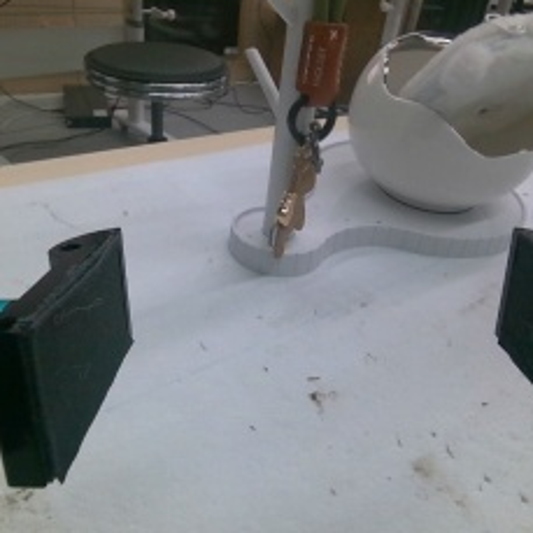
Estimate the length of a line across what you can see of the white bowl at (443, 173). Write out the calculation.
Actual size ≈ 12.4 cm
Opposite edges: (360, 80), (518, 183)
Apparent size = √((518 − 360)² + (183 − 80)²) = 189 px
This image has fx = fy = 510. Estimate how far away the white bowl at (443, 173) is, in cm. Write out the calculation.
Depth = focal length × actual size / apparent size = 510 × 12.4 / 189 = 33.5 cm
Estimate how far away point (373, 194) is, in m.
0.37
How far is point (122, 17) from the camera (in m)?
1.81
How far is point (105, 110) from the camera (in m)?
2.13
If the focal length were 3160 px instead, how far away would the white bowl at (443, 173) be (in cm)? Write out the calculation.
Depth = focal length × actual size / apparent size = 3160 × 12.4 / 189 = 207.3 cm
